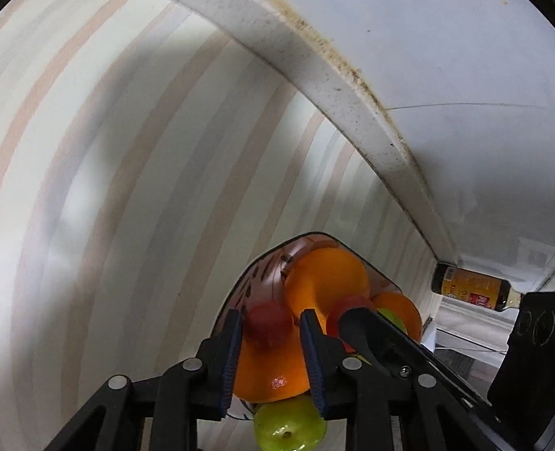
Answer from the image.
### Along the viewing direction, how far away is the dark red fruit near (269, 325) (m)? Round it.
0.11

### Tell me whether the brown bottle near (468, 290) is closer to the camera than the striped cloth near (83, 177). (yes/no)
No

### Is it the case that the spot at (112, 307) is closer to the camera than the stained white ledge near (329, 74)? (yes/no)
Yes

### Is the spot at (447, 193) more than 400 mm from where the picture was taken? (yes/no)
No

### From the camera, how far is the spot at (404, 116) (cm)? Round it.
17

